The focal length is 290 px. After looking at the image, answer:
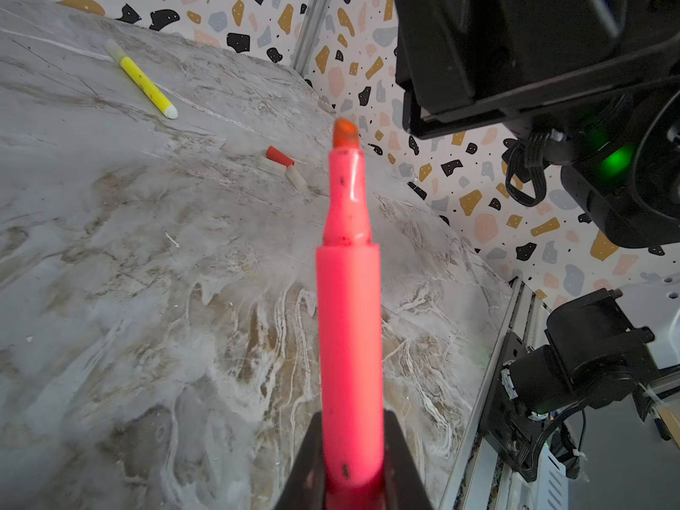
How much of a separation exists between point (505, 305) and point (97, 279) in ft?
1.799

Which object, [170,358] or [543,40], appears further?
[170,358]

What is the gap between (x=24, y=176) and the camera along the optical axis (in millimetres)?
245

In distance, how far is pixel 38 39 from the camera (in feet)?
1.168

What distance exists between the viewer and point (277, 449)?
19.9 cm

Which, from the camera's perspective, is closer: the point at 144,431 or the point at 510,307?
the point at 144,431

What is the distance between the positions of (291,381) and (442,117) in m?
0.207

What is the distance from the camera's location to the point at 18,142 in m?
0.261

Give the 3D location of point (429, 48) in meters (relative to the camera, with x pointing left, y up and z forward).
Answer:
(-0.027, 0.058, 0.088)

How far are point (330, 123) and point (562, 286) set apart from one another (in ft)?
1.907

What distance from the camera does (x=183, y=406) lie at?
0.192 m

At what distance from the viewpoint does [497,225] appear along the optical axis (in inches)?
23.78

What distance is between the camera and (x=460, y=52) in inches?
3.45

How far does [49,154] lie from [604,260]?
0.792 metres

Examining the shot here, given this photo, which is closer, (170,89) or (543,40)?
(543,40)

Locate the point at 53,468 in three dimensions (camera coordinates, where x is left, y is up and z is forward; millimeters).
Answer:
(145, -101, 151)

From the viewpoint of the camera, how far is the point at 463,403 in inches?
11.92
